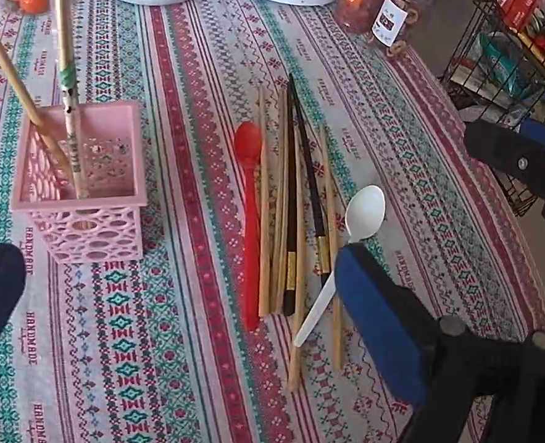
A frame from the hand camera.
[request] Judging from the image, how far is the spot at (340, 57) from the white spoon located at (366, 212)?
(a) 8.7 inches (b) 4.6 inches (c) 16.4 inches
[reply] (a)
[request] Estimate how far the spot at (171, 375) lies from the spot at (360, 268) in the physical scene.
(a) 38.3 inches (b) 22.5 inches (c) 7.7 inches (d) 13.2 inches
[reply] (c)
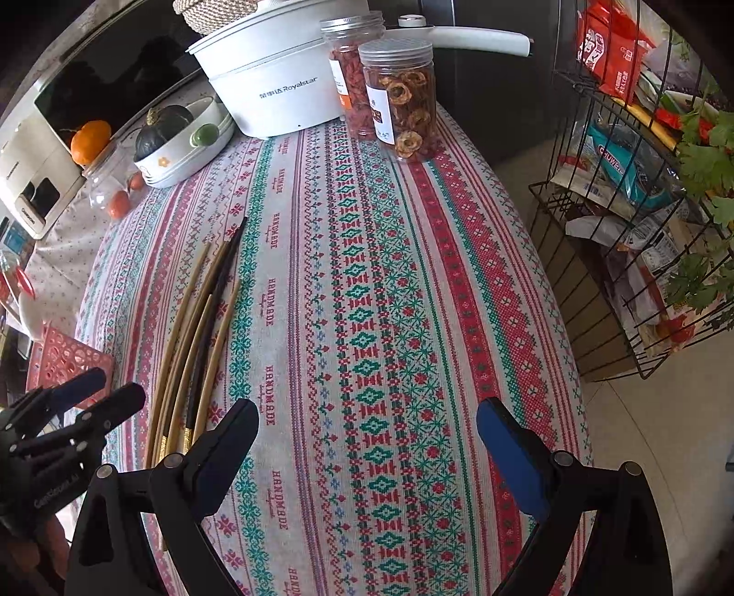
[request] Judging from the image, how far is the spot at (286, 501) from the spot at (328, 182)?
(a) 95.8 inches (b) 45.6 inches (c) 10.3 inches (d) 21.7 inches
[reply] (c)
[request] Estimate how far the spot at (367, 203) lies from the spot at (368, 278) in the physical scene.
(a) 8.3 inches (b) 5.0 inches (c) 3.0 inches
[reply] (c)
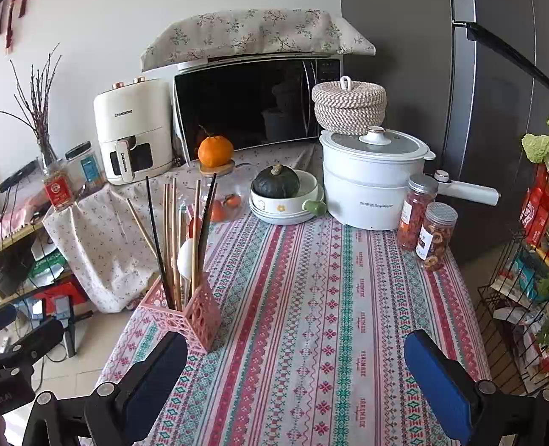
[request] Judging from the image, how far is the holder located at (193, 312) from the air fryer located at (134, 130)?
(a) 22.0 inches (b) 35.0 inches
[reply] (a)
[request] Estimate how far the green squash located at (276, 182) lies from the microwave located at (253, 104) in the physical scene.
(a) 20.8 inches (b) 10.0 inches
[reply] (b)
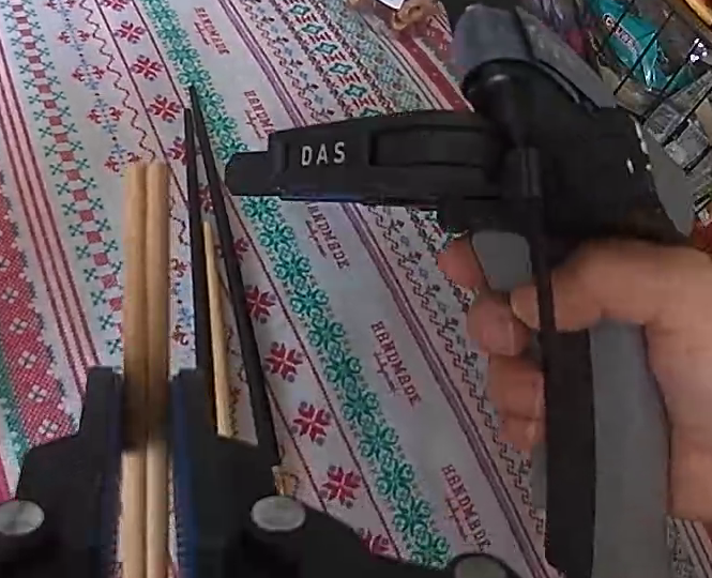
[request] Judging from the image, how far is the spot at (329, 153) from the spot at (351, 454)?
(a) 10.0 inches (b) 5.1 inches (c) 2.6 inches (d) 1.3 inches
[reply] (b)
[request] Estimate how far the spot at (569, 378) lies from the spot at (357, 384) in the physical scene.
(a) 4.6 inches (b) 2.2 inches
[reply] (a)
